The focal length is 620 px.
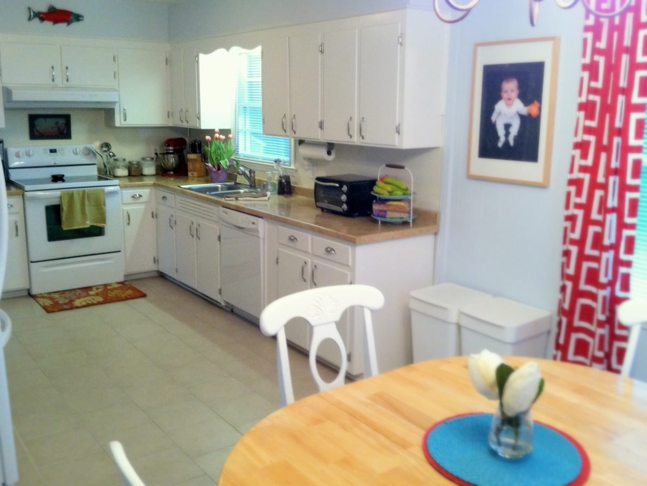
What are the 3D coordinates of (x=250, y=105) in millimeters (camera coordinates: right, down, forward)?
(-645, -1213, 5488)

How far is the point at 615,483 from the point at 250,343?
3125 mm

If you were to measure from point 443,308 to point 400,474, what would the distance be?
1.92 metres

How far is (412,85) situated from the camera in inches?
136

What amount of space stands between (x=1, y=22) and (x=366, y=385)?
4.80 metres

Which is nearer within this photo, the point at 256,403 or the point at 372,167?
the point at 256,403

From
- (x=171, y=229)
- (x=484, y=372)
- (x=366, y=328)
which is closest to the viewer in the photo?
(x=484, y=372)

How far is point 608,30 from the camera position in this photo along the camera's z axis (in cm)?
270

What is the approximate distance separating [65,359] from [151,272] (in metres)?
1.93

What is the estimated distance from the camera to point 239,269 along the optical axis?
4523mm

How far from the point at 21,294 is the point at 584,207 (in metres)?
4.47

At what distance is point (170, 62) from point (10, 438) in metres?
4.22

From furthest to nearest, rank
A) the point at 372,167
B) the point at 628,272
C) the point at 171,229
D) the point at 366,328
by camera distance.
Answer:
the point at 171,229 > the point at 372,167 > the point at 628,272 > the point at 366,328

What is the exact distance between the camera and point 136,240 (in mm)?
5648

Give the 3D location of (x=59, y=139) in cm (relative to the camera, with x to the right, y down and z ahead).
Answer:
(-242, -94, 569)

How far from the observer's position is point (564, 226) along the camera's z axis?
9.94 ft

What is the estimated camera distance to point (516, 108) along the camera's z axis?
3.19 meters

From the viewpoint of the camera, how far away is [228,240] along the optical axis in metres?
4.61

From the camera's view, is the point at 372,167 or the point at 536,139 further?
the point at 372,167

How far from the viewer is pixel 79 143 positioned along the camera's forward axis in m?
5.82

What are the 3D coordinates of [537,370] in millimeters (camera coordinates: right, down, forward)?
(466, 278, 1354)

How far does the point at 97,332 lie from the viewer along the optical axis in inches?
176

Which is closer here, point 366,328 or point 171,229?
point 366,328
